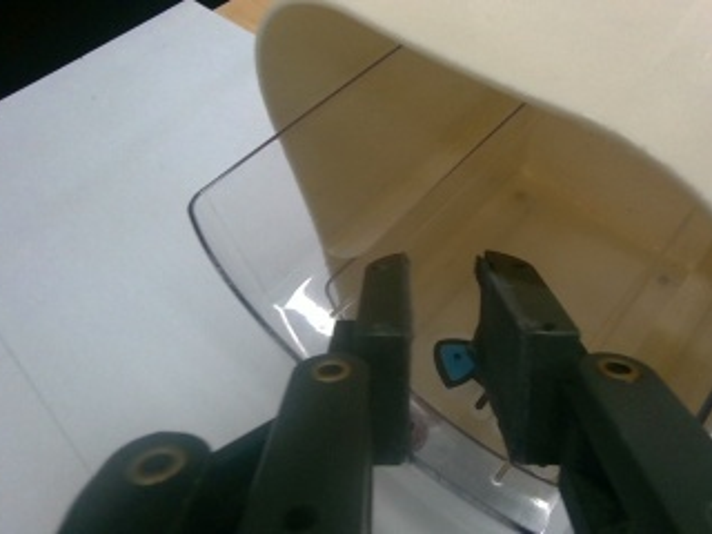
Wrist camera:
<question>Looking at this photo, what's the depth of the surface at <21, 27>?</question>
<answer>480 millimetres</answer>
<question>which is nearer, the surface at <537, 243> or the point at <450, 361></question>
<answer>The point at <450, 361></answer>
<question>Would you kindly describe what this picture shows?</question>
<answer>A dark two-fingered gripper is held over a cream-coloured container with a clear plastic front, with a small blue and black object visible between the fingers and a white surface beneath.</answer>
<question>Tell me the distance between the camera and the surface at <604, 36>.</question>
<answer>69 millimetres</answer>
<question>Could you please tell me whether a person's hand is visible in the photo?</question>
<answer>No, no hand is visible.</answer>
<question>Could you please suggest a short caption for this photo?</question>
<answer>Robot gripper over a clear-fronted container</answer>
